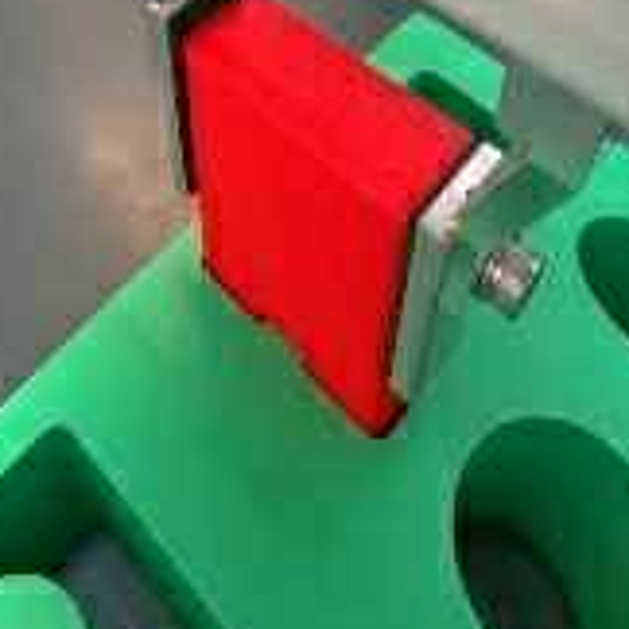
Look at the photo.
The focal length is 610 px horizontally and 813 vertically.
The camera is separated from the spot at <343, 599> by 0.134 metres.
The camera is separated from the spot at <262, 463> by 0.148 metres.
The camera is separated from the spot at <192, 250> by 0.177 metres.
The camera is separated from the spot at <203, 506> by 0.141 metres.
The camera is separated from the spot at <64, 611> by 0.126 metres.
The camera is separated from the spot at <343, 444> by 0.152 metres.
